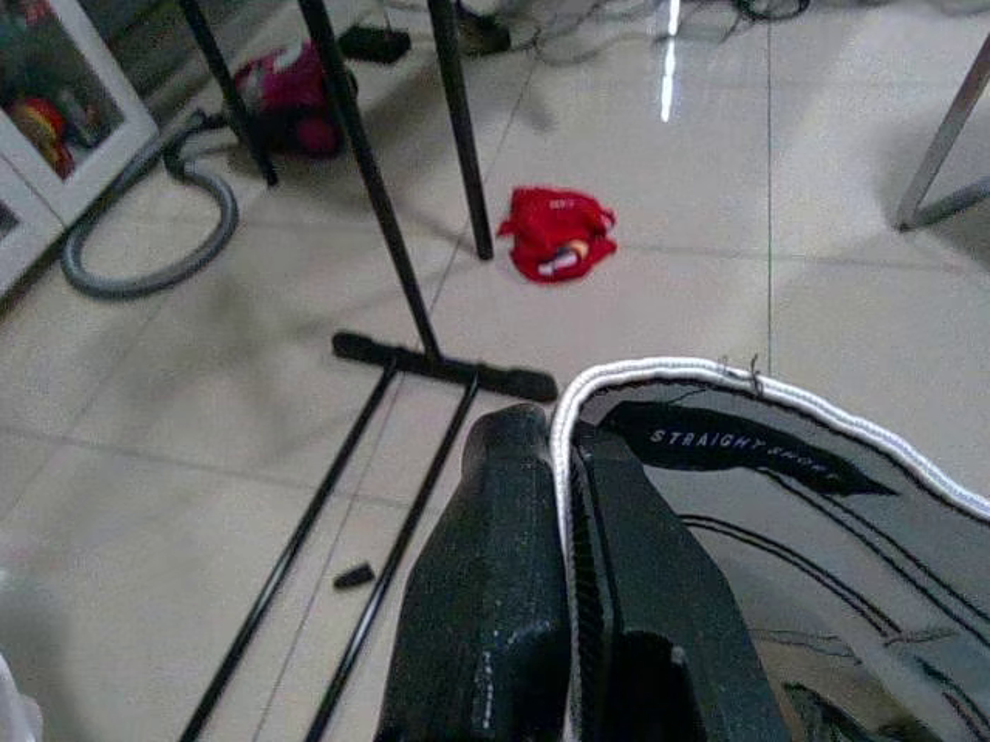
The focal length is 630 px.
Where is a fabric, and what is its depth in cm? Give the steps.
Pixel: (559, 228)
Endpoints: (500, 234), (605, 234)
Apparent span = 605 - 500 = 105 px
Actual span ~ 19.9 cm
Distance = focal length * actual span / apparent span = 630 * 19.9 / 105 = 119.4 cm
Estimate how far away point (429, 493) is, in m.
0.904
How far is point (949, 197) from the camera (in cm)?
106.1
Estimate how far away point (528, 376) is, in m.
0.959
